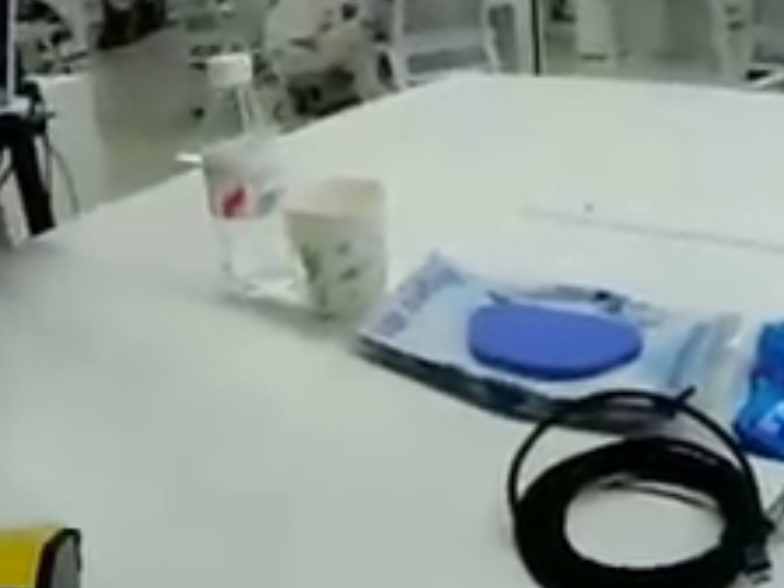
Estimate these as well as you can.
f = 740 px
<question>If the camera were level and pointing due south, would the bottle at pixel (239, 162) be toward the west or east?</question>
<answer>east</answer>
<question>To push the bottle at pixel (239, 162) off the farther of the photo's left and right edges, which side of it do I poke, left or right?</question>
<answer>left</answer>
